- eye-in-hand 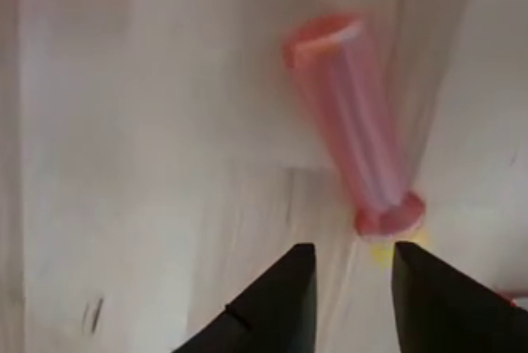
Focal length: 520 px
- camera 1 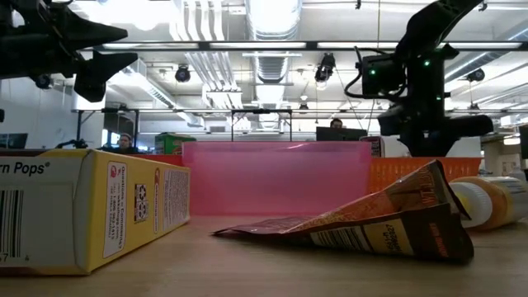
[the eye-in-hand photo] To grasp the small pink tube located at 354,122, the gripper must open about 2cm.
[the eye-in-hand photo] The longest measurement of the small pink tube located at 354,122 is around 6cm.
